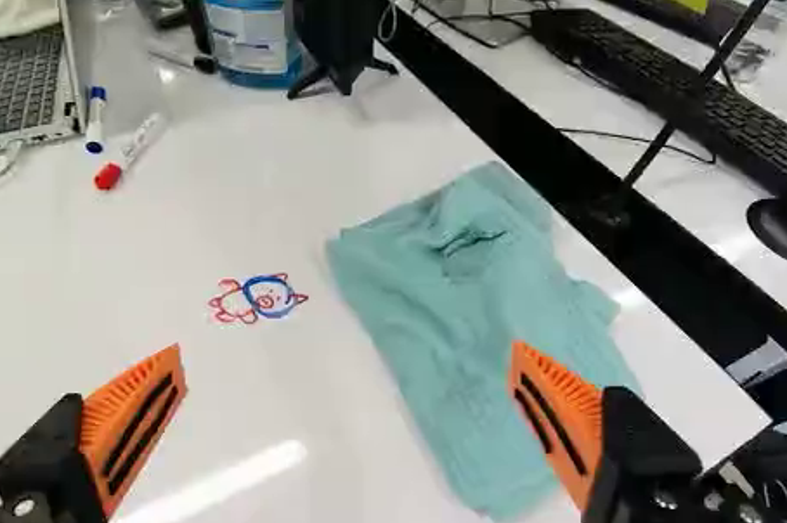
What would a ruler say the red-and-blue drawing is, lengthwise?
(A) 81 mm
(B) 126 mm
A
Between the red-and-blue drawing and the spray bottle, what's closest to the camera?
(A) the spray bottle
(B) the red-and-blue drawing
B
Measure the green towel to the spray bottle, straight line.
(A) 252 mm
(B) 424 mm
B
